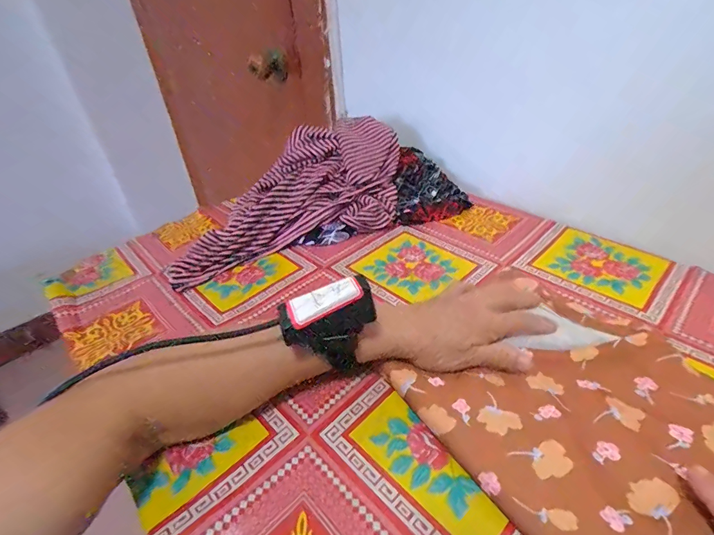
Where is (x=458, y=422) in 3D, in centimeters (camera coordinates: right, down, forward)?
(7.3, 11.2, 27.4)

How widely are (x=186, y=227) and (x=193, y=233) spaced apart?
14mm

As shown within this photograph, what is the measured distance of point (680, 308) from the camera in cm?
37.8

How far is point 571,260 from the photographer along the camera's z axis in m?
0.45

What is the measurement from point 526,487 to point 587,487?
36mm

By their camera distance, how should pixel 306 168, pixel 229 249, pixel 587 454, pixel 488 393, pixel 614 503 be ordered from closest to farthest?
pixel 614 503 < pixel 587 454 < pixel 488 393 < pixel 229 249 < pixel 306 168

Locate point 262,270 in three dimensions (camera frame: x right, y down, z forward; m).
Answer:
(-0.118, 0.004, 0.474)

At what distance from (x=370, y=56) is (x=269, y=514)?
0.68 meters

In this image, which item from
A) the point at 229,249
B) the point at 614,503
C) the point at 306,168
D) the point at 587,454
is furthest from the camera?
the point at 306,168

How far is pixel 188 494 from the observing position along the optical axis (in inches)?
10.43

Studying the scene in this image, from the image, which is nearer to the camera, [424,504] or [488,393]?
[424,504]

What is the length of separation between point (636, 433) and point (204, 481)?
30.8cm

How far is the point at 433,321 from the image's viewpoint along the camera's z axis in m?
0.31

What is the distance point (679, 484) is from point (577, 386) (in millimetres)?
83

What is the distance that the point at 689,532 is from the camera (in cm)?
21.2

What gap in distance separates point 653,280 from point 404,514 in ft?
1.20

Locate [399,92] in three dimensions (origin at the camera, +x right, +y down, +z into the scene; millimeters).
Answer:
(74, -310, 670)

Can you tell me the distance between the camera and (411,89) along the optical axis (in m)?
0.66

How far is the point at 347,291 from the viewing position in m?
0.27

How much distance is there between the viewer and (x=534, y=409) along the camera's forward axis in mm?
282

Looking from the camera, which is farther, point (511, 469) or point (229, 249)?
point (229, 249)

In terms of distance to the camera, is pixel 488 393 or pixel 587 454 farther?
pixel 488 393

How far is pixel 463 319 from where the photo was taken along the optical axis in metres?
0.32
